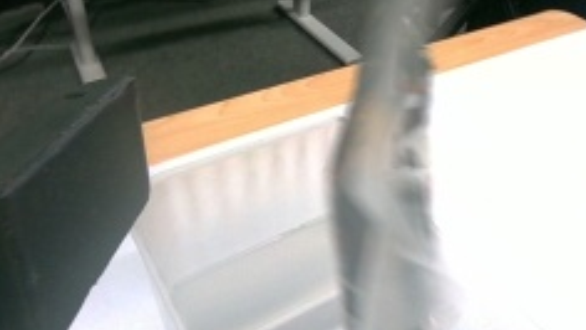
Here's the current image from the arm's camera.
**What's the distance to the surface at (463, 125) from the camera position?**
43 cm

**Find the depth of the surface at (70, 53).**
181 cm

**Depth to the container at (239, 204), please.**
27 cm

**How much distance separates the camera from the surface at (299, 135)?**
27 cm

**Tell me: the surface at (557, 135) or the surface at (333, 53), which is nearer the camera?**
The surface at (557, 135)

**For this image, determine the depth of the surface at (532, 107).**
46 cm

**How far away does the surface at (443, 112) sit from the point where this was shot?**
45 cm

**how far apart the container at (239, 204) and the surface at (299, 135)**
5 cm

